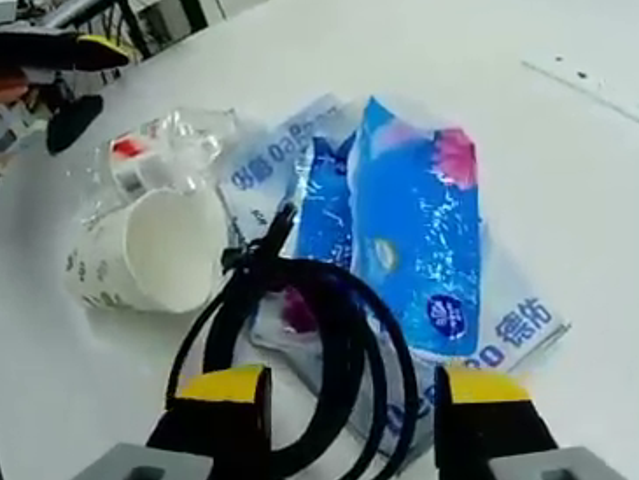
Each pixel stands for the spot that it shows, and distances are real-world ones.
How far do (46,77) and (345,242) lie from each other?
0.869 feet

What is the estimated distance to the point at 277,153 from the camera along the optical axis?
0.24 metres

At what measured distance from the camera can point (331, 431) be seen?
4.54 inches

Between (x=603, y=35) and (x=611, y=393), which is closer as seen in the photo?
(x=611, y=393)

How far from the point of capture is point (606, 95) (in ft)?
0.78

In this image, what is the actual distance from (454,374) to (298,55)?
0.37 metres

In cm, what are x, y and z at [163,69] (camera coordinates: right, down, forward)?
(-22.5, -23.4, 45.0)

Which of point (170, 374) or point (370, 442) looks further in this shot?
point (170, 374)

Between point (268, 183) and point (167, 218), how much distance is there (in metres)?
0.08

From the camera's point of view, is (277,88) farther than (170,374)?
Yes

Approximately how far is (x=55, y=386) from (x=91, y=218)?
132 millimetres

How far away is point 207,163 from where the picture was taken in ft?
0.83

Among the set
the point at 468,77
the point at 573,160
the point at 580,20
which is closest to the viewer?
the point at 573,160

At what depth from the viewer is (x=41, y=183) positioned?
351mm

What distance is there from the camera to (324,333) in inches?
5.01

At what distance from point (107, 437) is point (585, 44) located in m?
0.55

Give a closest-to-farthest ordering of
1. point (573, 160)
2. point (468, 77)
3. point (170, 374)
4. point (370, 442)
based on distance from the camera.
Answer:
1. point (370, 442)
2. point (170, 374)
3. point (573, 160)
4. point (468, 77)

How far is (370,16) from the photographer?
40.9cm

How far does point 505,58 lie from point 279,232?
0.966ft

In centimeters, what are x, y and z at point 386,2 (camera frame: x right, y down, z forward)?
(9.0, -33.1, 43.6)

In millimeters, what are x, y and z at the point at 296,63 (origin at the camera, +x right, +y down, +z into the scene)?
(-26, -185, 360)

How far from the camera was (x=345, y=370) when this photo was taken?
0.12 metres

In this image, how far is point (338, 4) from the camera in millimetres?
460
